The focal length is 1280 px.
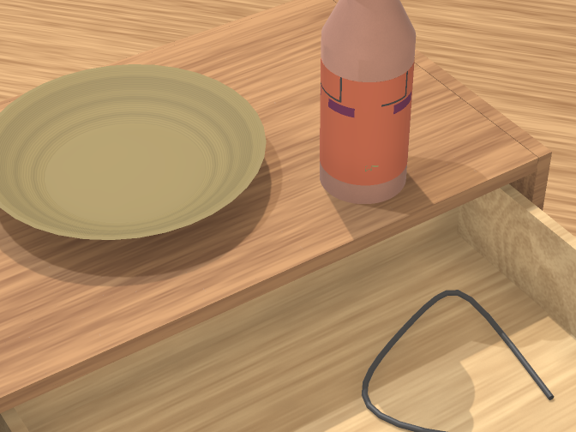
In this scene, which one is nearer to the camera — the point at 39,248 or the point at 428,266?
the point at 39,248

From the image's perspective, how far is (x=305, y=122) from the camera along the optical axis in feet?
2.83

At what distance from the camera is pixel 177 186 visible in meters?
0.80

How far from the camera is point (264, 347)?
2.742ft

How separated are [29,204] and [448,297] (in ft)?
0.94

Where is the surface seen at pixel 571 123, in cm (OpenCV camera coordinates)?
(30.3, -9.9, 137.6)

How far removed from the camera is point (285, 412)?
794 millimetres

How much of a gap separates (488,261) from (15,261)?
1.088 feet

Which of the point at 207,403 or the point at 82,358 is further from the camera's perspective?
the point at 207,403

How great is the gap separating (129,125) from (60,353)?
0.20 m

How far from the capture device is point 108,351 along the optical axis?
2.311 ft

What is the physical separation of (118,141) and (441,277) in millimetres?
239

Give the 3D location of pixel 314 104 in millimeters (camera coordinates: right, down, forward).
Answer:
(18, -76, 877)

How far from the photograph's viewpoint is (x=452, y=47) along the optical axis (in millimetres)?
1490

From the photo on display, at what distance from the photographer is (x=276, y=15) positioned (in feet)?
3.17

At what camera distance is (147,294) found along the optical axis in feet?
2.42

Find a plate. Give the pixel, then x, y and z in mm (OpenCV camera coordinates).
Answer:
(121, 152), at (-108, -41, 831)
